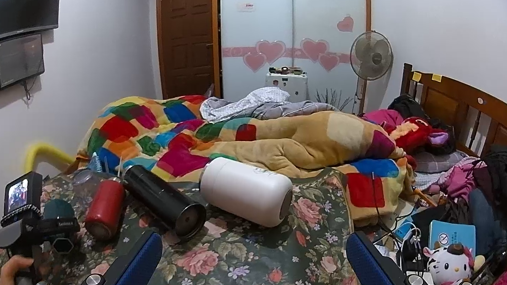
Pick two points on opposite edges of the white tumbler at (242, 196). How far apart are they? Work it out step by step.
Actual span ≈ 7.8 cm
Edge pixels: (237, 214), (253, 166)
Span in pixels = √((253 − 237)² + (214 − 166)²) = 51 px
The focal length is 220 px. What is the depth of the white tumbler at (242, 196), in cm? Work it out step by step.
Depth = focal length × actual span ÷ span in pixels = 220 × 7.8 ÷ 51 = 33.6 cm
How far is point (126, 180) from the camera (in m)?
0.371
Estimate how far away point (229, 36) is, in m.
1.831
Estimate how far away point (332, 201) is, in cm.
44.9
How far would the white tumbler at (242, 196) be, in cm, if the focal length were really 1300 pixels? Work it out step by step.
Depth = focal length × actual span ÷ span in pixels = 1300 × 7.8 ÷ 51 = 198.8 cm
